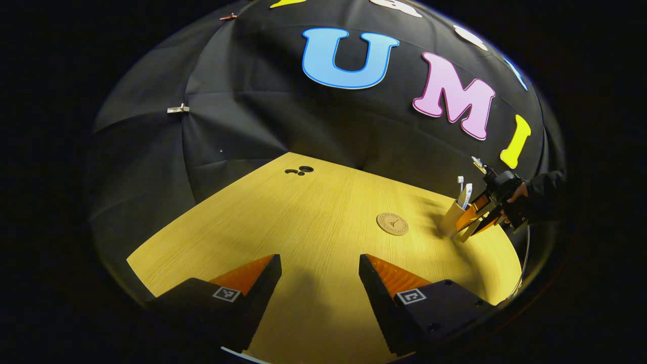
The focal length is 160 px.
(1) what is distance of the point at 198,168 to the camera
Solution: 20.9 inches
(2) how far away is the coaster seen at 392,223 from the camera in this shot
Solution: 14.7 inches
(3) How far into the scene is the point at 339,288, counting from the camera?
Solution: 8.0 inches
(4) What's the range from the camera to the point at 362,182?
Solution: 21.8 inches
(5) What's the range from the camera to the point at 355,75?
Solution: 15.6 inches
(6) When you look at this photo, can you tell me which of the two, the point at 376,301 or the point at 406,142, is positioned farther away from the camera that took it?
Solution: the point at 406,142
